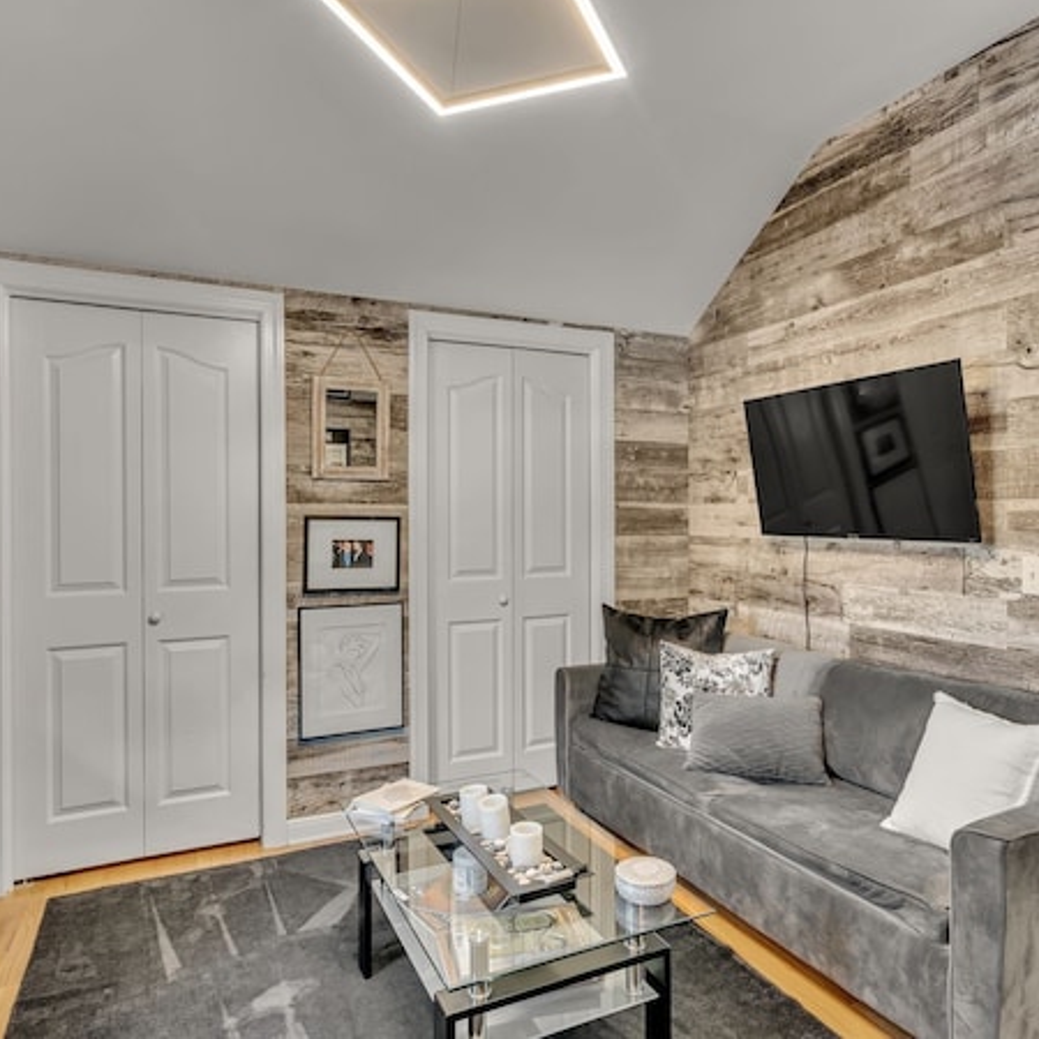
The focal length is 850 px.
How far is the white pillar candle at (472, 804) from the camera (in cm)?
240.5
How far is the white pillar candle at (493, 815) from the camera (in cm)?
230.5
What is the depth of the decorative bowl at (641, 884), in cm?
202.0
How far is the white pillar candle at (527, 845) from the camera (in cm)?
217.4
